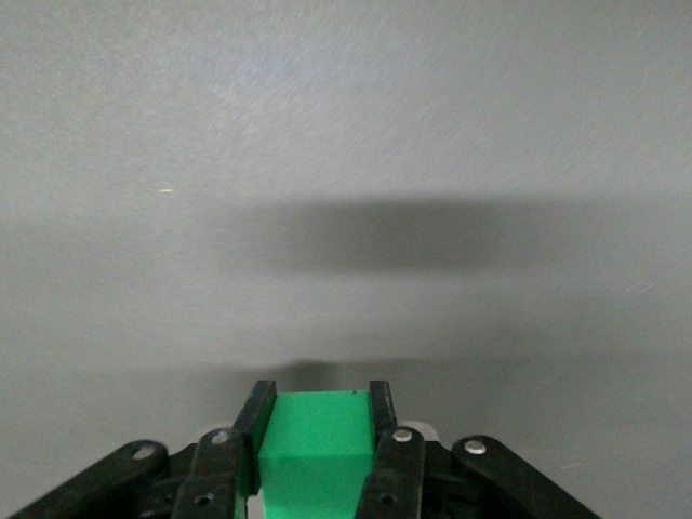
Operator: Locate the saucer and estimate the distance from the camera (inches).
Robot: I can't find the saucer in this picture.
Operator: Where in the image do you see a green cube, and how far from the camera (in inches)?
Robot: x=314, y=450, 4.9 in
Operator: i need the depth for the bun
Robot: This image doesn't seem to have a bun in it.
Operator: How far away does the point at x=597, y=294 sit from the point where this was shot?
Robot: About 6.8 in from the camera.
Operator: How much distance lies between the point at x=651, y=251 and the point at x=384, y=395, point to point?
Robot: The distance is about 4.9 in.
